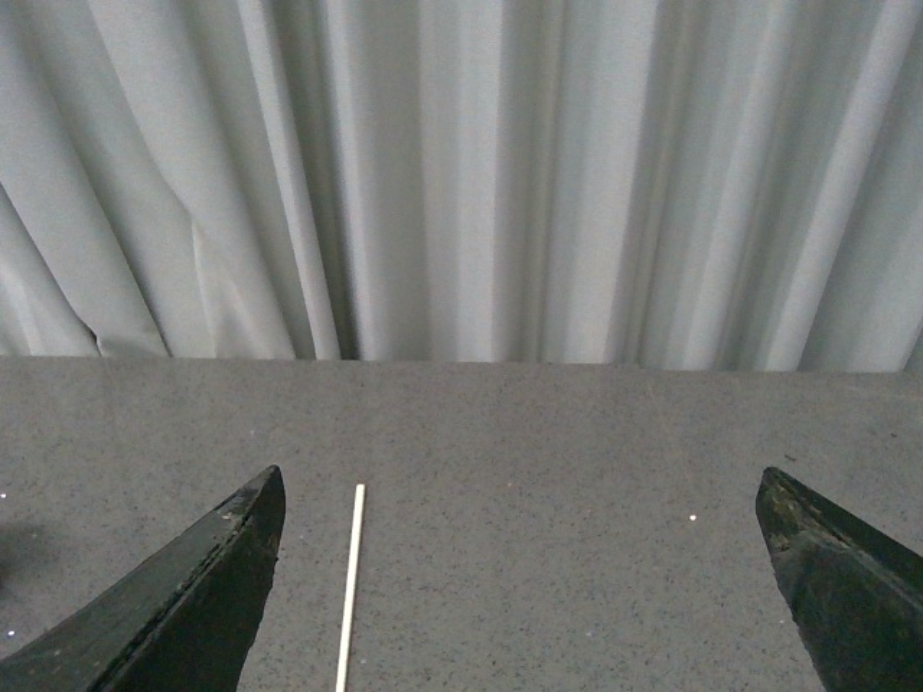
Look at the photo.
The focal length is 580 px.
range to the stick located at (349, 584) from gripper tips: 35.9 cm.
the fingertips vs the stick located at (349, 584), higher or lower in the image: Higher.
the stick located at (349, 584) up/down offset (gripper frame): 28.5 cm down.
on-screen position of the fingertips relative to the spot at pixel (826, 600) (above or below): Above.
